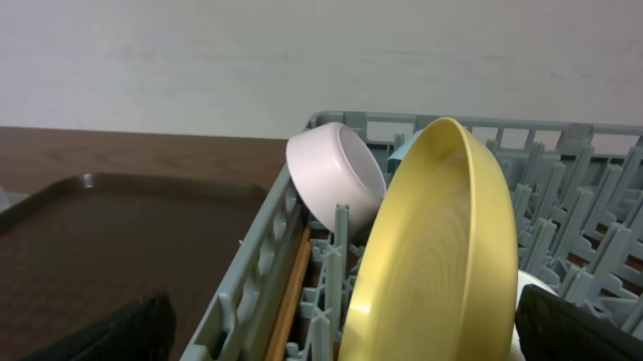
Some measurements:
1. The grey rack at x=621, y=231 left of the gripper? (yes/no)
no
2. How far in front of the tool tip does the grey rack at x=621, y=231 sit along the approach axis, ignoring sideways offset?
0.155 meters
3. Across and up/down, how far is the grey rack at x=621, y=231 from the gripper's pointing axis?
right 0.214 meters; down 0.065 meters
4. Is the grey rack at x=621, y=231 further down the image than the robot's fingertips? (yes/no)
no
